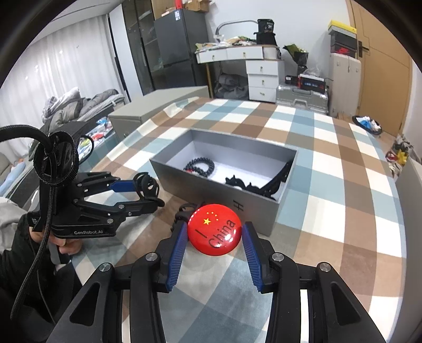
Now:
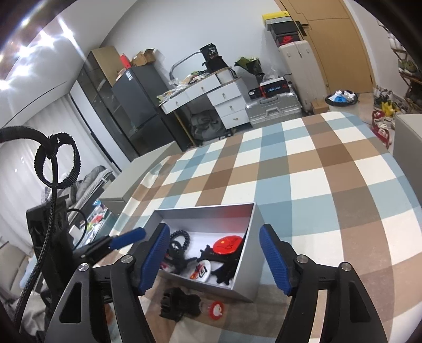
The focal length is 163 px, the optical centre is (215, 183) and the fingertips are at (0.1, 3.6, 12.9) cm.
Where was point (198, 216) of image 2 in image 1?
[232, 146]
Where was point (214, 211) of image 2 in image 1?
[251, 145]
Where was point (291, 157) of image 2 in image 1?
[316, 140]
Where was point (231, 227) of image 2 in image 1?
[261, 167]
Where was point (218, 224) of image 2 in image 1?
[249, 160]
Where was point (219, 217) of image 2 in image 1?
[253, 153]
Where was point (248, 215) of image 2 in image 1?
[284, 160]
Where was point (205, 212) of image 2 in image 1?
[241, 144]
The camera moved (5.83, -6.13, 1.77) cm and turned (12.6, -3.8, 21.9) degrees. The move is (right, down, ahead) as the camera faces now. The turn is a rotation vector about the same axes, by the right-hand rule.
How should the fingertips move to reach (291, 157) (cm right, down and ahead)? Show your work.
Match in image 1: (316, 140)
Lens distortion: too large to triangulate
Depth by eye ≈ 30.0 cm
Right of the camera ≈ 15.2 cm
Down from the camera ≈ -5.1 cm
From the fingertips = (right, down, depth) - fingertips = (15.2, -5.1, 30.0) - (0.1, 3.6, 12.9) = (15.1, -8.7, 17.1) cm
If I closed now, would that point be between the fingertips? no
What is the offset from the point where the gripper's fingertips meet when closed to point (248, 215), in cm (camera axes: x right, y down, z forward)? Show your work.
Match in image 1: (284, 160)
Lens distortion: too large to triangulate
Depth by eye ≈ 18.9 cm
Right of the camera = (x - centre x) · depth / focal length = (248 - 215) · 18.9 / 163 = 3.8 cm
Down from the camera = (y - centre y) · depth / focal length = (215 - 183) · 18.9 / 163 = 3.7 cm
From the fingertips = (right, down, depth) - fingertips = (3.8, 3.7, 18.9) - (0.1, 3.6, 12.9) = (3.7, 0.1, 6.0) cm
If I closed now, would that point be between the fingertips? no
